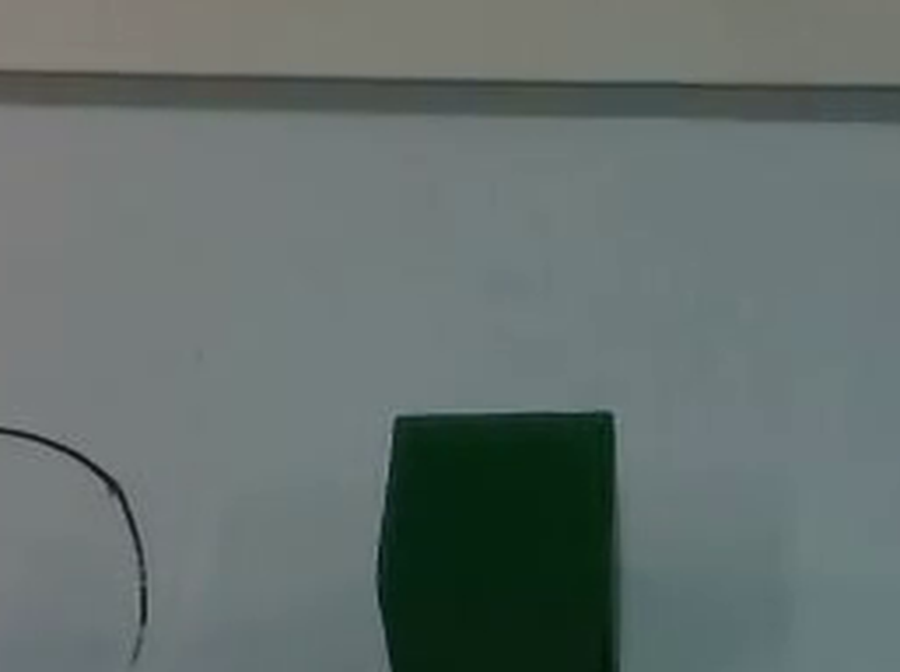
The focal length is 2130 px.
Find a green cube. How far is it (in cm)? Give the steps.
Position in the image: (495, 558)
Opposite edges: (379, 568), (618, 568)
Size in the image = 618 − 379 = 239 px
True size ≈ 4.9 cm
Distance = focal length × true size / size in the image = 2130 × 4.9 / 239 = 43.7 cm
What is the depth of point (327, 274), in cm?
57.5
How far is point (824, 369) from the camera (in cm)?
54.4
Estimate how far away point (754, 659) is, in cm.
48.0
